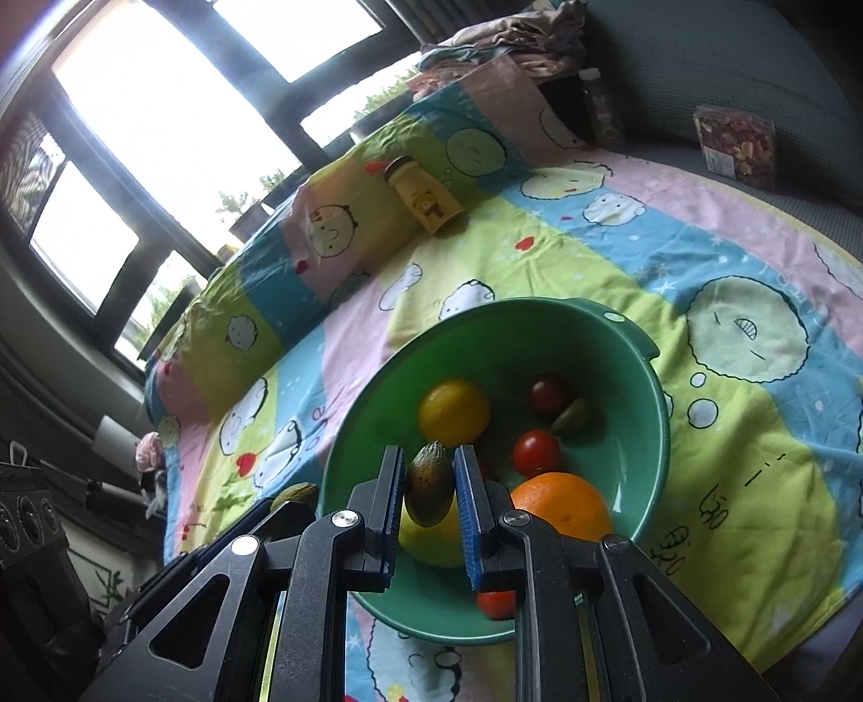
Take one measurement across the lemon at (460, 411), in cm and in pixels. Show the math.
Actual span: about 5.2 cm
Endpoints: (417, 422), (489, 404)
Span in the image = sqrt((489 - 417)^2 + (422 - 404)^2) = 74 px
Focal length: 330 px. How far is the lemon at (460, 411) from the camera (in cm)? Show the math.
Depth = focal length * actual span / span in the image = 330 * 5.2 / 74 = 23.2 cm
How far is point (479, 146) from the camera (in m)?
0.488
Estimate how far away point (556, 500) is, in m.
0.143
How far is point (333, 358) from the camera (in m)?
0.424
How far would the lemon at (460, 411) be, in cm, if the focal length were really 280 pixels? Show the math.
Depth = focal length * actual span / span in the image = 280 * 5.2 / 74 = 19.7 cm
